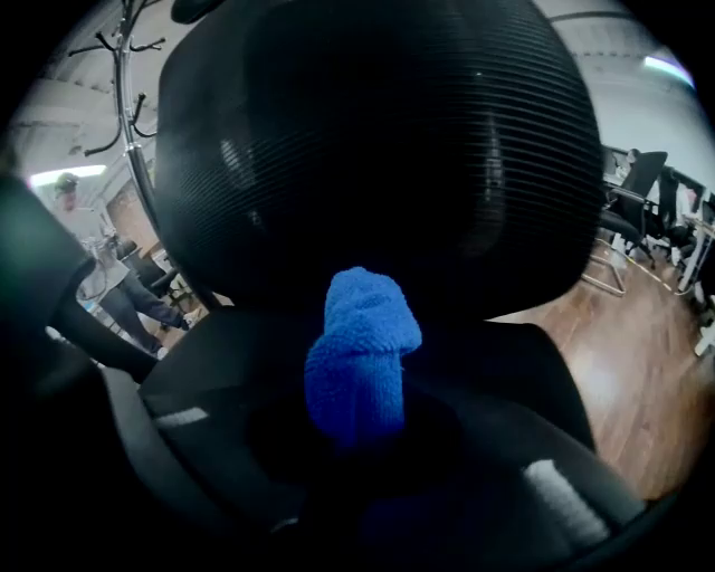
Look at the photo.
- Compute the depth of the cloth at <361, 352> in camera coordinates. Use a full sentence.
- In this image, the depth of the cloth at <361, 352> is roughly 0.067 meters.
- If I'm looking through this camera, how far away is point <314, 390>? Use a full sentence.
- From where the picture was taken, point <314, 390> is about 0.067 meters away.
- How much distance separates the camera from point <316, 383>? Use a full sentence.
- Looking through the camera, point <316, 383> is about 0.067 meters away.
